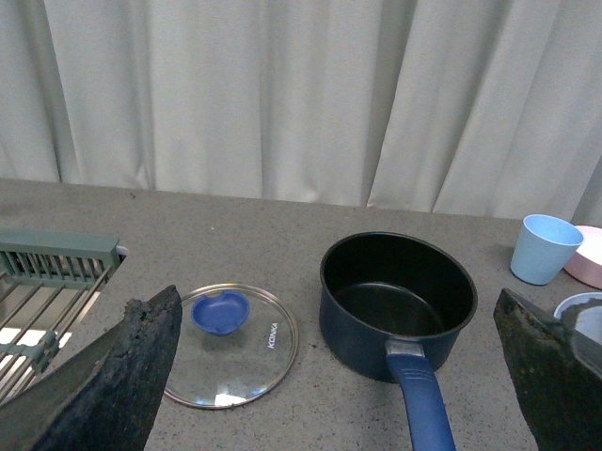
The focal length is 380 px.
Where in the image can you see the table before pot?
[362, 413]

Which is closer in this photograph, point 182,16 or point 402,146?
point 182,16

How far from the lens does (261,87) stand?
0.598 metres

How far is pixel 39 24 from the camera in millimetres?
583

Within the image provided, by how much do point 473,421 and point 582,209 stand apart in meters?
0.548

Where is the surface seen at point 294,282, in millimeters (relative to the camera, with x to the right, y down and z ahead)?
(-8, 71, 518)

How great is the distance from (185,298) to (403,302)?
27.9 cm

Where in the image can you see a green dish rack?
[47, 291]

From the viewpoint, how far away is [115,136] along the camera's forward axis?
2.162ft

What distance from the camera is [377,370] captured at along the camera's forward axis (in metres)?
0.383

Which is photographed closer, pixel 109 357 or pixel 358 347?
pixel 109 357

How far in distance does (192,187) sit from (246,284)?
11.00 inches

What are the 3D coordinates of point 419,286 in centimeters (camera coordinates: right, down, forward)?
(15.6, 7.2, 48.9)

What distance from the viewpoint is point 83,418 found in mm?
62

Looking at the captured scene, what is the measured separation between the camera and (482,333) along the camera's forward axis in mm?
463

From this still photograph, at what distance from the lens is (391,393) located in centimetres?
38.3

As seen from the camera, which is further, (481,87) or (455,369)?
(481,87)

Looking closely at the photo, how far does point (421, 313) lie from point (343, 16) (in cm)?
42.2

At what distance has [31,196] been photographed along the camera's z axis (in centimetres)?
67.0
